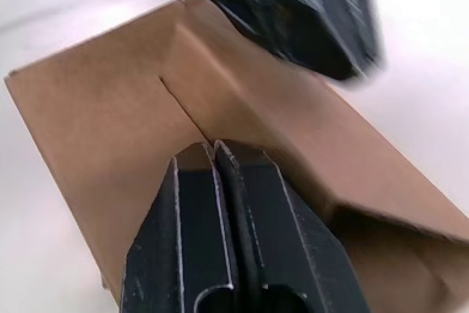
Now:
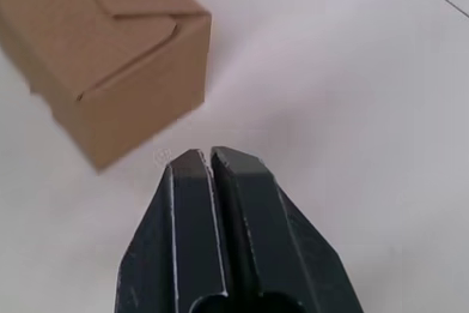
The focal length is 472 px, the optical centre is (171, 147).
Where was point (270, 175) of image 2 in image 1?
on the gripper
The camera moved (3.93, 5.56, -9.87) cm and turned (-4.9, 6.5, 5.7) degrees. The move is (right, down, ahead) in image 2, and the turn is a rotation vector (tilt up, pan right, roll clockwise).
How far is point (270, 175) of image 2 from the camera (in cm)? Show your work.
Same point in image 1: it moves with the camera, so can't triangulate
Depth ≈ 7.7 cm
